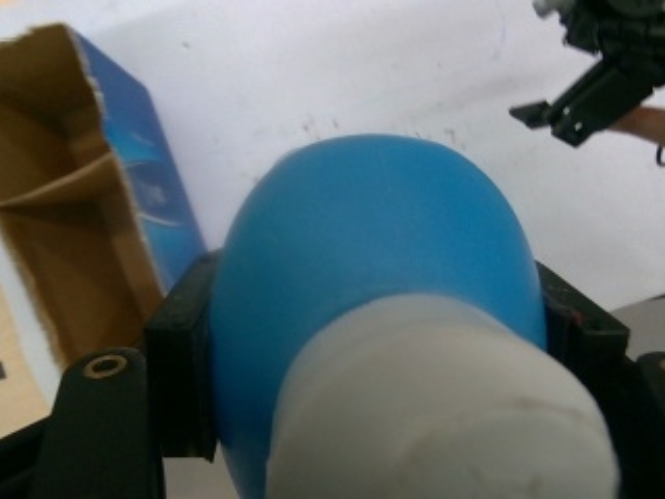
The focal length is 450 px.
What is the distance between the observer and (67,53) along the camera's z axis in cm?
33.5

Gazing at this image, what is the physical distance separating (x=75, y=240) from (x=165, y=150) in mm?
119

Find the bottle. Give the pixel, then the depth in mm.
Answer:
[375, 258], 69 mm

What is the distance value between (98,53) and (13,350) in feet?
1.203

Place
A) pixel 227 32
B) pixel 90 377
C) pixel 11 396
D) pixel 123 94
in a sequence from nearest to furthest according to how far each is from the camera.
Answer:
pixel 90 377
pixel 123 94
pixel 227 32
pixel 11 396

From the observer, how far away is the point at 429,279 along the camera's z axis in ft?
0.225

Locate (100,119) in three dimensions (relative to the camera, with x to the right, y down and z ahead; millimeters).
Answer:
(-238, -133, 452)

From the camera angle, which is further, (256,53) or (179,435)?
(256,53)

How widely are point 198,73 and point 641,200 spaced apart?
49.4 centimetres

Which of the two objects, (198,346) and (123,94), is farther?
(123,94)

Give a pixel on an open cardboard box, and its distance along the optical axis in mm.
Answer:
(63, 208), 397 mm

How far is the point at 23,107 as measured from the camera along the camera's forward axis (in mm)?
390

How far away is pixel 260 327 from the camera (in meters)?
0.070

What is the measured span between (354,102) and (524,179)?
0.200 meters

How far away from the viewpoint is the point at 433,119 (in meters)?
0.477

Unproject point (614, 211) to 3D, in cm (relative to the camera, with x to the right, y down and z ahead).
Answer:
(30.7, -4.2, 50.1)

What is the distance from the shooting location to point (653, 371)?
0.069 m

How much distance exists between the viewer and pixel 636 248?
509 mm

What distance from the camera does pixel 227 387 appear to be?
74mm
